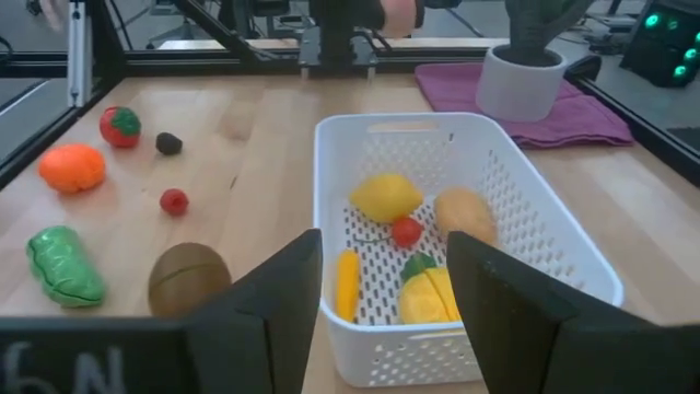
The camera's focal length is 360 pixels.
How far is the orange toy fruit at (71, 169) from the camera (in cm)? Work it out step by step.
Physical span ≈ 4.8 cm
Edge pixels: (71, 145), (71, 193)
Span in the image = 193 - 145 = 48 px
Depth = focal length * physical span / span in the image = 360 * 4.8 / 48 = 36.0 cm
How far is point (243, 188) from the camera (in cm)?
36.1
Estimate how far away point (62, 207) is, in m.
0.336
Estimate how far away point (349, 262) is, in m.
0.275
